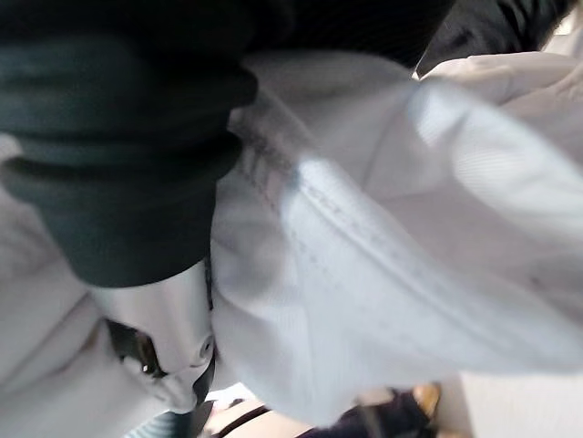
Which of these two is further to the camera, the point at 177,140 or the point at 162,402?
the point at 162,402

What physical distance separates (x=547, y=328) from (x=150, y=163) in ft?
0.38

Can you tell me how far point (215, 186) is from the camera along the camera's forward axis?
3.03 inches

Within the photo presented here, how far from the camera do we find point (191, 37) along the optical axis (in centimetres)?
5.6

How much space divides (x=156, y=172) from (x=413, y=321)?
0.244 ft

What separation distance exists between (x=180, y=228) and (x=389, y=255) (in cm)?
5.5

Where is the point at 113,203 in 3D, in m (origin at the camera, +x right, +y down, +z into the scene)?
(-0.037, -0.007, 0.065)

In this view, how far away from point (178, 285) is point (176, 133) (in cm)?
4.1

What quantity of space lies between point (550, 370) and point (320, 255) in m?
0.08

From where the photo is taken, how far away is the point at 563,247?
9.9 centimetres

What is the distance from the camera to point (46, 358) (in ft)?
0.27

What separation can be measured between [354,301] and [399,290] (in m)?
0.01

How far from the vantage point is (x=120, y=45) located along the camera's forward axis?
6.1 centimetres

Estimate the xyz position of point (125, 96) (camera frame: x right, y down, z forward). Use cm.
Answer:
(-2.8, -2.5, 5.3)

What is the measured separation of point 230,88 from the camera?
66mm

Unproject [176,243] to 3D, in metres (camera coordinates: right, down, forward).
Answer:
(-0.027, 0.003, 0.077)

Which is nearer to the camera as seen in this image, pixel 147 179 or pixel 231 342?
pixel 147 179

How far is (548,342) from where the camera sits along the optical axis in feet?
0.27

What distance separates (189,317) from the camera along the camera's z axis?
87 mm

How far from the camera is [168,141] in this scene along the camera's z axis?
63 millimetres
